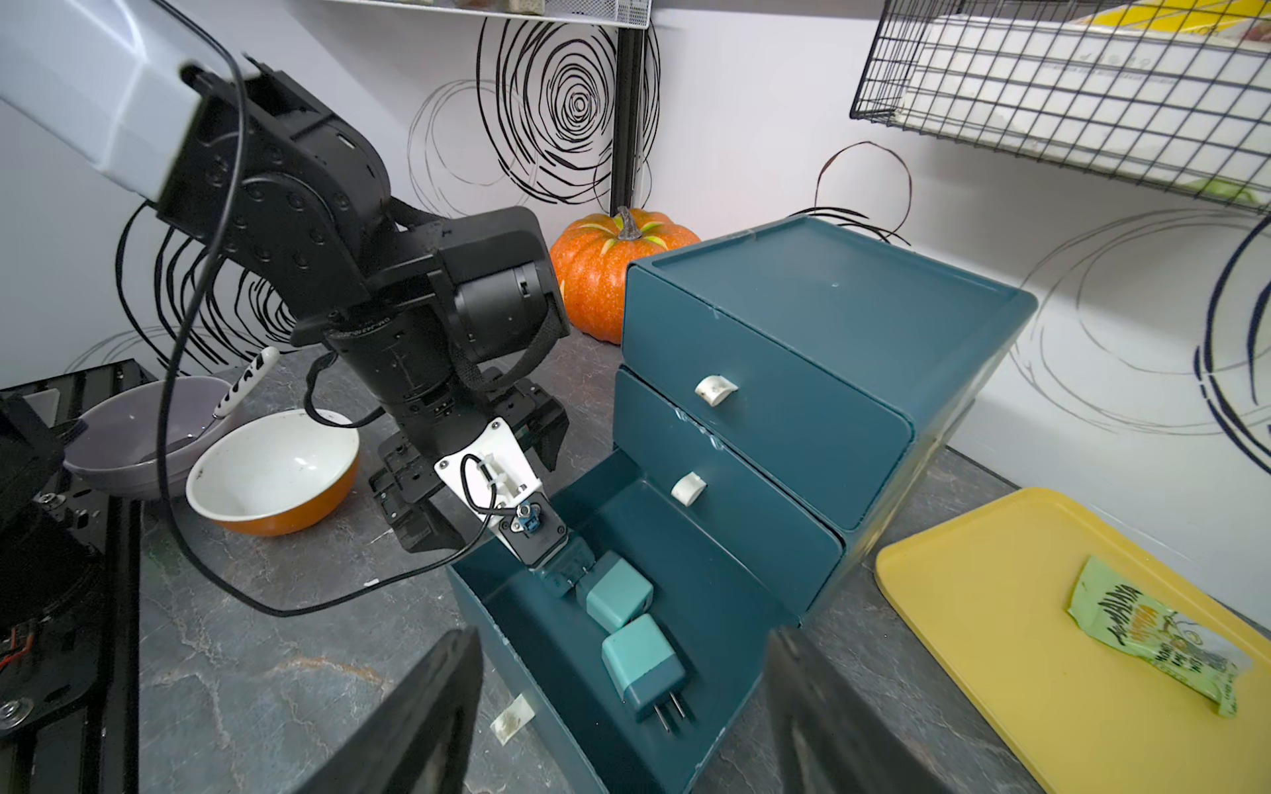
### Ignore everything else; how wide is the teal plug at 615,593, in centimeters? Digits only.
4.6

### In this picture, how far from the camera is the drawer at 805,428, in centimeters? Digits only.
22.5

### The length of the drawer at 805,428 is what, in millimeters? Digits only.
179

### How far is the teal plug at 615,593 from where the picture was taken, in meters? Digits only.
0.326

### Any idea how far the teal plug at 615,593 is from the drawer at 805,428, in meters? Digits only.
0.184

